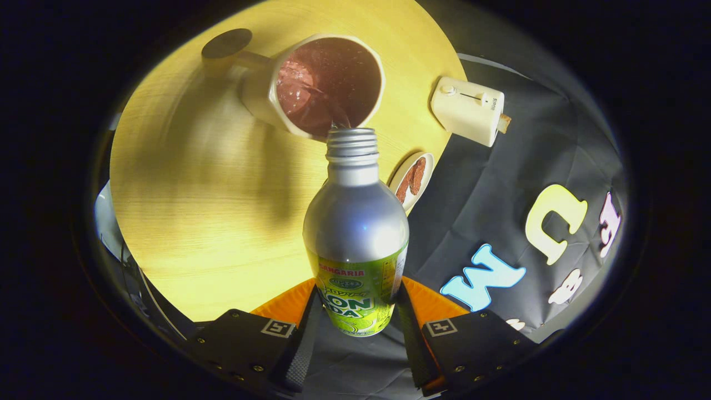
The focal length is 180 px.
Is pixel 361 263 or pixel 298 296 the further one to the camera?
pixel 298 296

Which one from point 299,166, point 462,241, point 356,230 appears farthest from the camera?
point 462,241

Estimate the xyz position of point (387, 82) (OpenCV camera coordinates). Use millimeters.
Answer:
(46, -241, 234)

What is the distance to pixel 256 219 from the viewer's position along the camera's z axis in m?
0.22

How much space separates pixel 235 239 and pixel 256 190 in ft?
0.29

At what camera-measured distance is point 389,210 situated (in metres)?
0.09

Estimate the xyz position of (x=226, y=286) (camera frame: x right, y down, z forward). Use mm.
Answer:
(-241, 163, 229)

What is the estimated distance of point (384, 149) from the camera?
13.04 inches

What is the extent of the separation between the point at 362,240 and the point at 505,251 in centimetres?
72.5

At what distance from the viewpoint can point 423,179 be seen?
49.2cm

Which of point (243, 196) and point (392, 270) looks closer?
point (392, 270)

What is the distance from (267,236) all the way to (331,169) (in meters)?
0.22

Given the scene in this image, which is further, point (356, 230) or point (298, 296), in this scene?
point (298, 296)

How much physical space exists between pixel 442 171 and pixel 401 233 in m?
0.65

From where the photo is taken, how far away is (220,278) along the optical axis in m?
0.21

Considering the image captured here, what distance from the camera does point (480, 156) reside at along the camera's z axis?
1.800 feet

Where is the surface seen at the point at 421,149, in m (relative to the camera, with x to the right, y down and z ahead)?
(0.159, -0.173, 0.430)

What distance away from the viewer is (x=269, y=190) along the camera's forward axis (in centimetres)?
21.6

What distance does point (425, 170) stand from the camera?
0.47 metres

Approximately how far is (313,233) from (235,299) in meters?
0.35

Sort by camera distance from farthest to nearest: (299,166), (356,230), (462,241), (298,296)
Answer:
1. (462,241)
2. (299,166)
3. (298,296)
4. (356,230)

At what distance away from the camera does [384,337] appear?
0.70 meters
